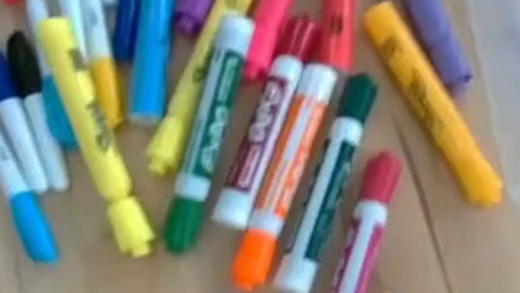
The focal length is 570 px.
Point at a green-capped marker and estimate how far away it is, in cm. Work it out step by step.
Location: (237, 27)
Endpoints: (176, 251), (237, 17)
Apparent size = sqrt((237 - 176)^2 + (251 - 17)^2) = 242 px
Actual size ≈ 12.0 cm
Depth = focal length * actual size / apparent size = 570 * 12.0 / 242 = 28.3 cm
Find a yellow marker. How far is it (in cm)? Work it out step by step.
Location: (396, 44)
Endpoints: (373, 7), (493, 204)
Apparent size = sqrt((493 - 373)^2 + (204 - 7)^2) = 231 px
Actual size ≈ 12.2 cm
Depth = focal length * actual size / apparent size = 570 * 12.2 / 231 = 30.1 cm
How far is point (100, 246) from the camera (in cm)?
28.8
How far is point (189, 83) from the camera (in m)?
0.290
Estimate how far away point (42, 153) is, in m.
0.287
